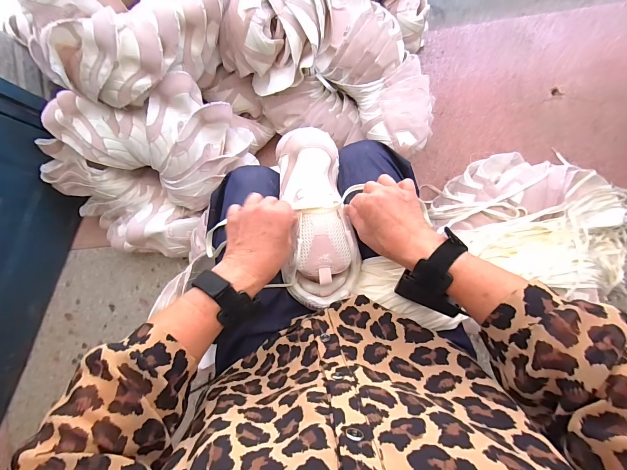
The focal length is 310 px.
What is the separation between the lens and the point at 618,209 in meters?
0.783

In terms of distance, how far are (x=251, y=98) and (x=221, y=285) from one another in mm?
648

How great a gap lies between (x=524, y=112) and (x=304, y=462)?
3.240ft

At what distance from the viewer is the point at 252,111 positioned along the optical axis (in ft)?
2.703

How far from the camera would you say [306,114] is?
756 millimetres

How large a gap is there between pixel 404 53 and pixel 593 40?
576mm

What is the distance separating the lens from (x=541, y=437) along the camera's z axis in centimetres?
20.9

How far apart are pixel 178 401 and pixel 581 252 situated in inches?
32.33

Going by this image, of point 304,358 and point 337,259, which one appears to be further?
point 337,259

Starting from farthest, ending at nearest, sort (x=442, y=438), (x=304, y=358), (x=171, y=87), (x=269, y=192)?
1. (x=171, y=87)
2. (x=269, y=192)
3. (x=304, y=358)
4. (x=442, y=438)

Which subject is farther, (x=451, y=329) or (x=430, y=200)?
(x=430, y=200)

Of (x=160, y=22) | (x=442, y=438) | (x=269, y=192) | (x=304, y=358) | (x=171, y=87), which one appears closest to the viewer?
(x=442, y=438)

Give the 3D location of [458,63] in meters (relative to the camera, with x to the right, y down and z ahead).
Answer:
(0.400, -0.474, 0.870)

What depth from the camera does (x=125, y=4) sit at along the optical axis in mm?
649

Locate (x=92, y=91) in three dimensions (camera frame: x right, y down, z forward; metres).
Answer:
(-0.429, -0.279, 0.610)

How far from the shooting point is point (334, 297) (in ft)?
1.388

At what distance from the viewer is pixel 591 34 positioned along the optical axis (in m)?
0.840

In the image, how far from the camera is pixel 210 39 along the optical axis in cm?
64.7

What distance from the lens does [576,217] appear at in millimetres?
714

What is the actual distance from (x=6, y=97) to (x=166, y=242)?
0.435 meters

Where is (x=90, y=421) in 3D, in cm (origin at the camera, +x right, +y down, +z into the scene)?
(-15.7, 13.1, 22.2)

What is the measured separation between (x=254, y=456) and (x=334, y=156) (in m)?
0.354

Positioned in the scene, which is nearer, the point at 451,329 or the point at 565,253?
the point at 451,329
